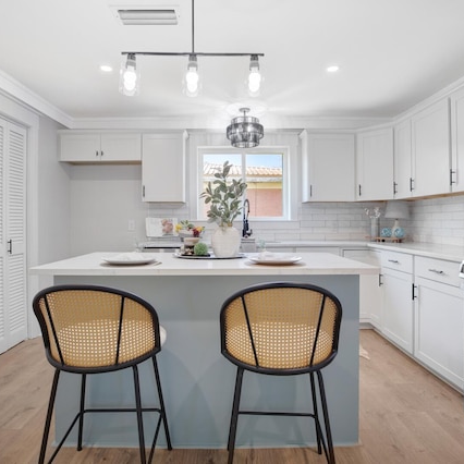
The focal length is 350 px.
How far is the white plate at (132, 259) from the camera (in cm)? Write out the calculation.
Opposite edges: (103, 260), (155, 259)
Real span ≈ 26.1 cm
Span in pixels = √((155 - 103)² + (260 - 259)²) = 52 px
Depth = focal length × real span / span in pixels = 350 × 26.1 / 52 = 175.7 cm
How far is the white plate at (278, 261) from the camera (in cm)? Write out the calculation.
Opposite edges: (250, 261), (300, 261)
Real span ≈ 24.5 cm
Span in pixels = 300 - 250 = 50 px
Depth = focal length × real span / span in pixels = 350 × 24.5 / 50 = 171.5 cm
